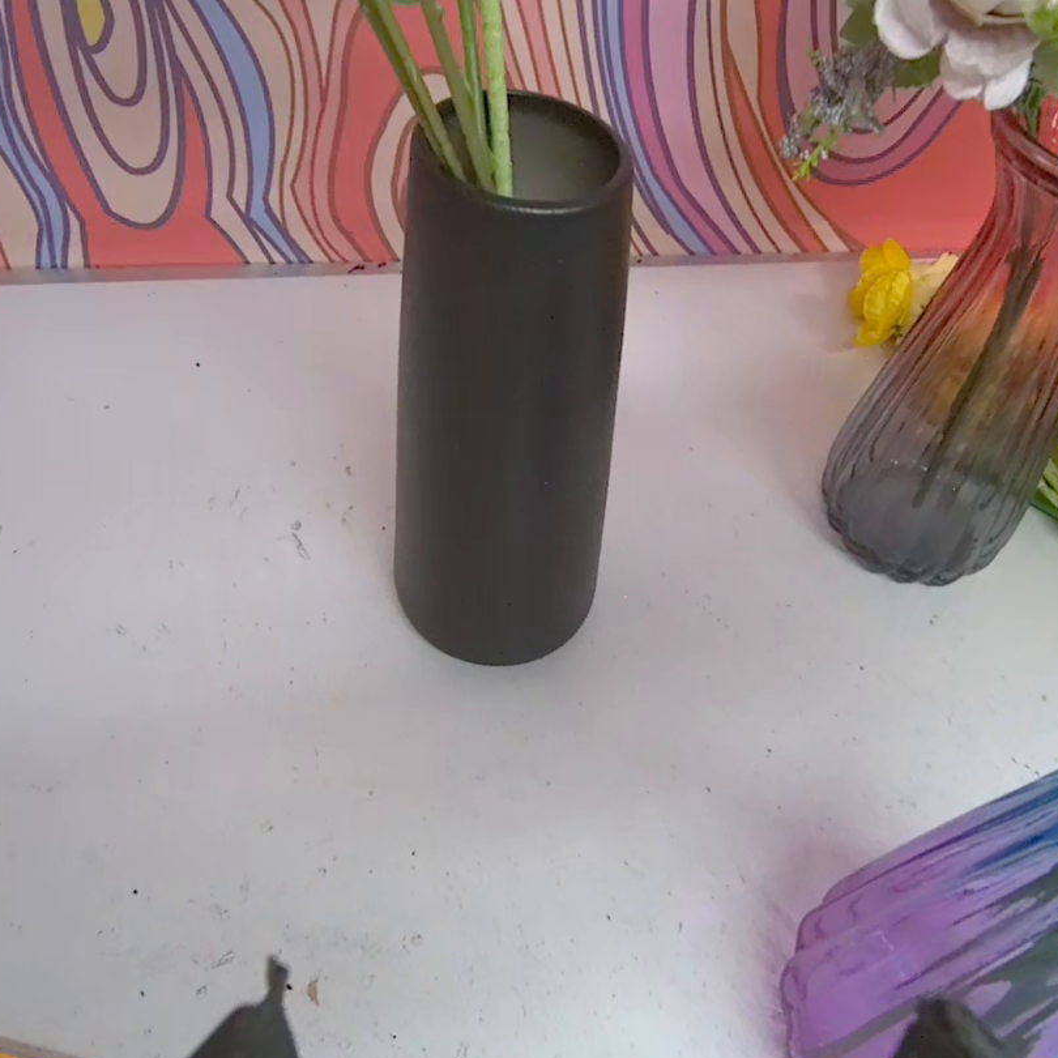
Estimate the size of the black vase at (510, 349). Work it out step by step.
True size: about 21.1 cm
Opposite edges: (494, 664), (524, 93)
Size in the image = sqrt((524 - 494)^2 + (664 - 93)^2) = 572 px
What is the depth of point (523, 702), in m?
0.399
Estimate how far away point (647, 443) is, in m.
0.511
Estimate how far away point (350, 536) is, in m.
0.441
